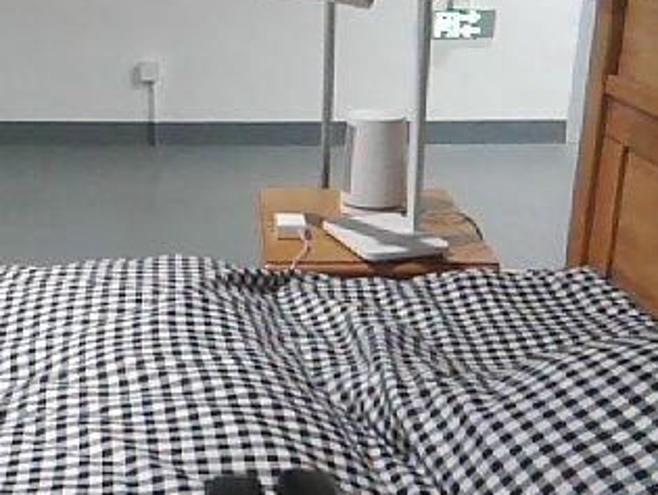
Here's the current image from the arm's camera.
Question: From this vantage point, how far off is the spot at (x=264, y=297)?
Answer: 1.39 m

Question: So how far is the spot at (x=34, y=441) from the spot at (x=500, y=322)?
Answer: 0.67 m

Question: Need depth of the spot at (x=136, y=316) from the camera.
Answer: 1.22 m

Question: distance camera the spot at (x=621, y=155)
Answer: 1.51 m

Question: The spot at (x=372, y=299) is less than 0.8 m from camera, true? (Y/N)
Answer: N

